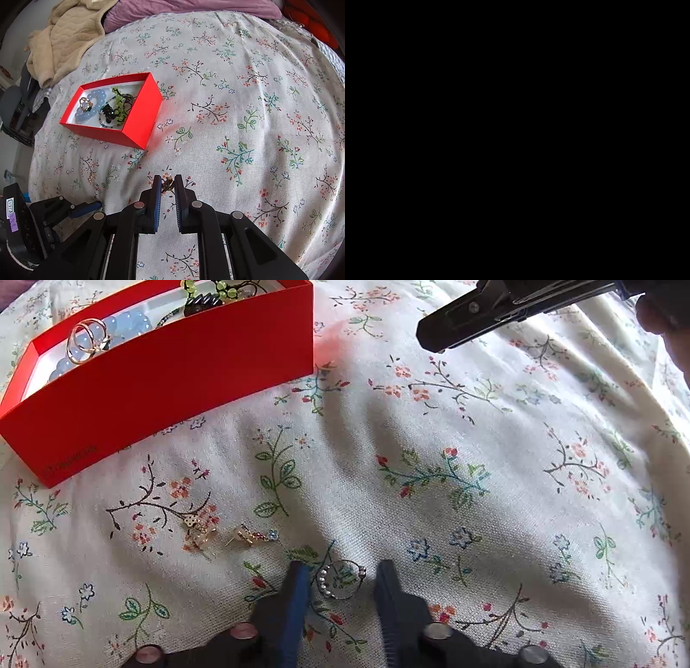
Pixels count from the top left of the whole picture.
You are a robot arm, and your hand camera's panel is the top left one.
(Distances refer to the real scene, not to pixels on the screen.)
Prompt: Between the point at (124, 48) and the point at (58, 156), what's the distance? Roughly is fine. Use a full sentence.
Response: The straight-line distance between the point at (124, 48) and the point at (58, 156) is 33 cm.

Prompt: The point at (73, 80) and the point at (58, 156): which of them is farther from the lens? Use a full sentence.
Response: Between the point at (73, 80) and the point at (58, 156), the greater distance from the camera belongs to the point at (73, 80).

Prompt: Give me the range from the camera to the point at (168, 71). Roughly is fine. Use a full sentence.
Response: The range from the camera to the point at (168, 71) is 22 cm.

Prompt: Using depth, how far is the point at (168, 71) from the point at (107, 61)? Roughly is fine. Use a full sentence.
Response: As the crow flies, the point at (168, 71) to the point at (107, 61) is 23 cm.

Prompt: What's the z-distance of the point at (107, 61) from the camera? Roughly is fine. Answer in a sentence.
Response: The distance between the camera and the point at (107, 61) comes out to 31 cm.

Prompt: Estimate the camera's range to the point at (239, 218). Roughly is fine. Use a full sentence.
Response: The point at (239, 218) appears at a camera distance of 6 cm.

Prompt: Would you say the point at (201, 66) is behind the point at (124, 48), depth-wise, from the camera's view? Write 1 for yes and 0 for no.
Response: 0

